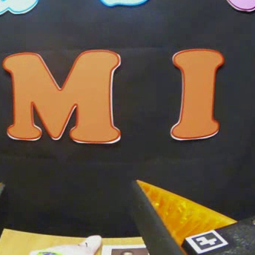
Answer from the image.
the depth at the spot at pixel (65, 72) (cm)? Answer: 66.5cm
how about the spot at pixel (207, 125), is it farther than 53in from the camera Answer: no
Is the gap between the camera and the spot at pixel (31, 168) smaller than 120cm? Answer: yes
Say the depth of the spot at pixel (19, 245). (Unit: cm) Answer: 61.9cm
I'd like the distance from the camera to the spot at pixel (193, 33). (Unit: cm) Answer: 65.4cm
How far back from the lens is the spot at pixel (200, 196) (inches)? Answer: 29.3in
